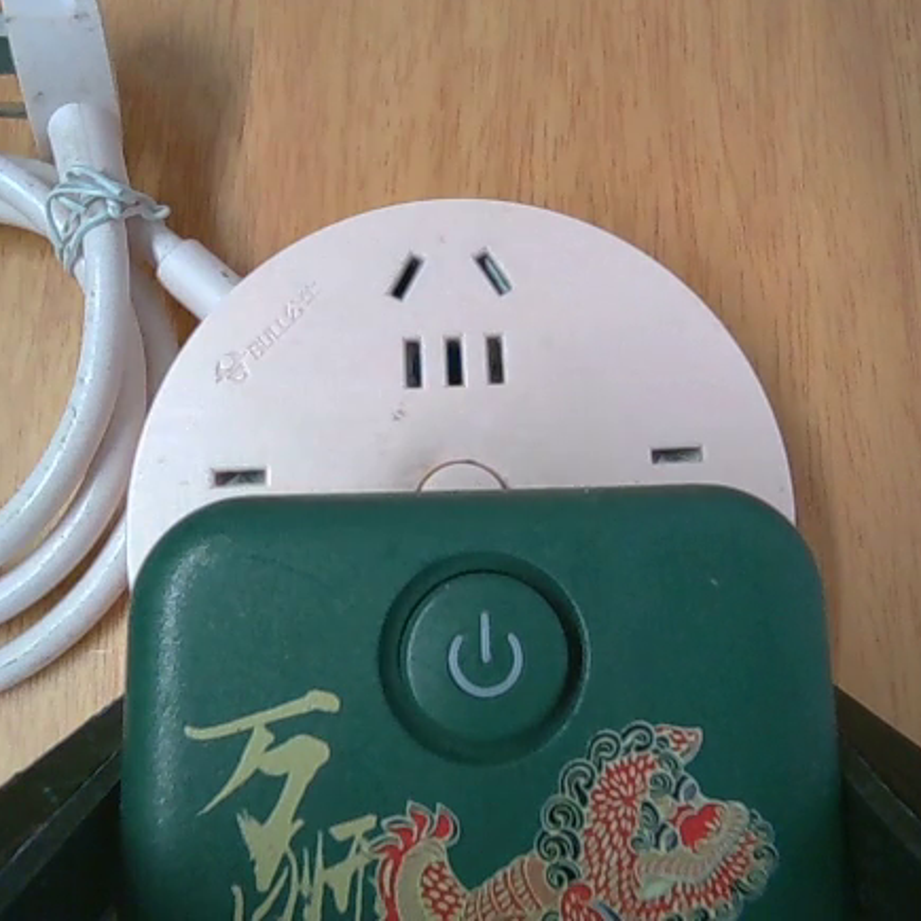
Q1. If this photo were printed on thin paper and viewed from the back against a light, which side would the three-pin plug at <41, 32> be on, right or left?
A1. right

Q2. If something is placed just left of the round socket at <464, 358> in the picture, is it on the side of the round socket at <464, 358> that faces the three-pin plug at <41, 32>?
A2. yes

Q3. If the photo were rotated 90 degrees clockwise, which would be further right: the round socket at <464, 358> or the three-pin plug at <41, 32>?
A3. the three-pin plug

